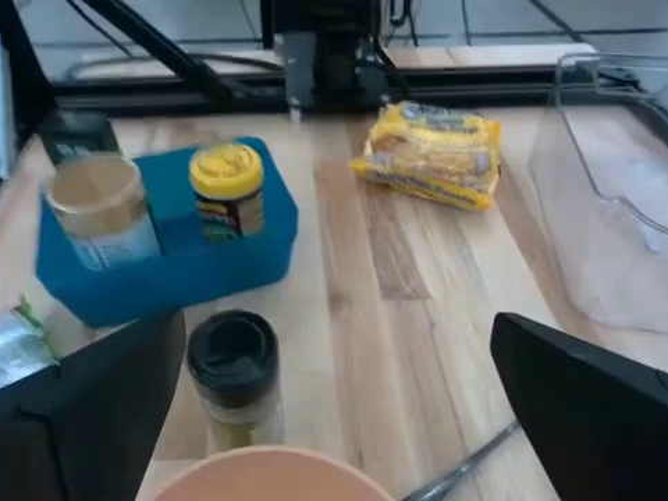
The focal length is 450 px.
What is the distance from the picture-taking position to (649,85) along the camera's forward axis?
22.85 inches

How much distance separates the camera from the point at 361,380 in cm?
31.8

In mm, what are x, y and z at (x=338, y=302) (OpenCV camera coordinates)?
(3, 42, 364)

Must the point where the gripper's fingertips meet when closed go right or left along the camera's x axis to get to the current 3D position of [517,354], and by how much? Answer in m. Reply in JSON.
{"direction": "right", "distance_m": 0.037}

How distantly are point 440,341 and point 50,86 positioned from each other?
52.3 centimetres

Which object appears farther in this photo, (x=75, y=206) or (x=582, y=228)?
(x=582, y=228)

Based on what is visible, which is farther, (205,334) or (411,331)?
(411,331)

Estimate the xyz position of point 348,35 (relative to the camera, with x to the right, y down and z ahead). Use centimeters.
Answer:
(1.6, -24.1, 50.8)

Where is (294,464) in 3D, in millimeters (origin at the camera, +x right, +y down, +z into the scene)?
(-19, 102, 213)

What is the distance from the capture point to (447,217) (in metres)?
0.438

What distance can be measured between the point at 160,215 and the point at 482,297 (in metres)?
0.293

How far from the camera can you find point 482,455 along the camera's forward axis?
284mm

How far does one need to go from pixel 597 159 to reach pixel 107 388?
56.4cm

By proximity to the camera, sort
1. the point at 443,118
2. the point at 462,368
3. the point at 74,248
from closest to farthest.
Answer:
the point at 74,248
the point at 462,368
the point at 443,118

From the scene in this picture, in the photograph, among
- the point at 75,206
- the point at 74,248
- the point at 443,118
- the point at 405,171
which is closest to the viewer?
the point at 75,206

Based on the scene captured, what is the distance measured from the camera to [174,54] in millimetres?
492

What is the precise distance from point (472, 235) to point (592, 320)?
11.6cm

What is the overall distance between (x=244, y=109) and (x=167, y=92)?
10.5cm

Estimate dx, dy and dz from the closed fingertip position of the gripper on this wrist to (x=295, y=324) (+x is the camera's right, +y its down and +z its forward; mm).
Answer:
(-32, 38, 237)

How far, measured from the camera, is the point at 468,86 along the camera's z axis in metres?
0.591

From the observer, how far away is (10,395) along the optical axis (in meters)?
0.059

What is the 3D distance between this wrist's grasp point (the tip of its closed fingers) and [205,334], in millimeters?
126

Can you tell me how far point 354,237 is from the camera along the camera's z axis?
1.359 ft

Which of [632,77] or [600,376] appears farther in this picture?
[632,77]

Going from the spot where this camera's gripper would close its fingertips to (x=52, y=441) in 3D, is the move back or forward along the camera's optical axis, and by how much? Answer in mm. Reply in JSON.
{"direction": "back", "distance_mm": 54}

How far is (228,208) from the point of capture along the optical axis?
0.303 meters

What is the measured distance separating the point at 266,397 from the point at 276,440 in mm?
64
